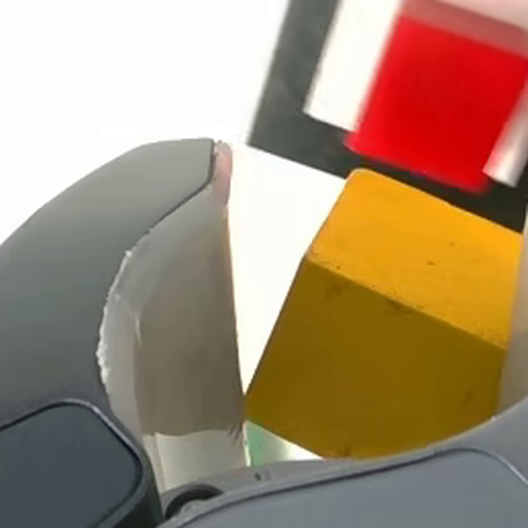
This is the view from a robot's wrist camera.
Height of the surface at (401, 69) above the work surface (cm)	3.9
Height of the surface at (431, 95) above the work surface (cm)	3.9
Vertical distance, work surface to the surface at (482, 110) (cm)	3.9
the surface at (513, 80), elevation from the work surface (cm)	4.0
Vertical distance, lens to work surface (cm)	25.6
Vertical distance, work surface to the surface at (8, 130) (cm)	0.0
